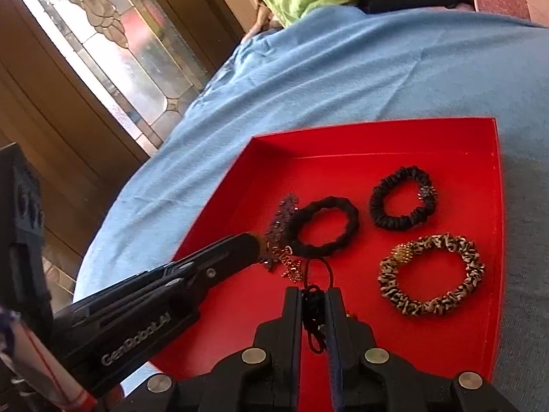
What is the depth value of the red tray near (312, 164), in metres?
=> approximately 0.290 m
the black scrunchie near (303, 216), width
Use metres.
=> approximately 0.058 m
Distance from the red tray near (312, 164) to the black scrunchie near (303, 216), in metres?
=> approximately 0.070 m
